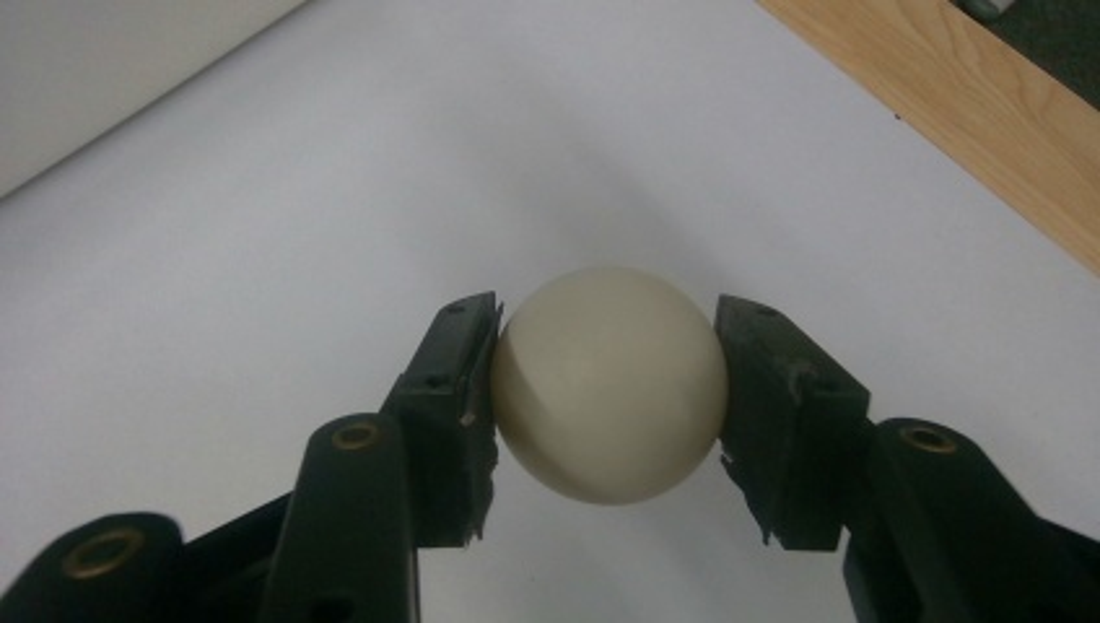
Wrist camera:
Find a ball and give the pixel.
=> (610, 382)
